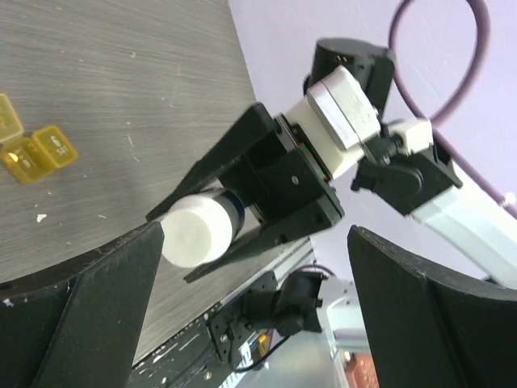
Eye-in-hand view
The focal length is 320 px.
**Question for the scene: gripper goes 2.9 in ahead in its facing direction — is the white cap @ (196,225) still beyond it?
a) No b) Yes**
a)

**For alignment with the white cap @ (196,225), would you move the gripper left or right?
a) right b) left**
b)

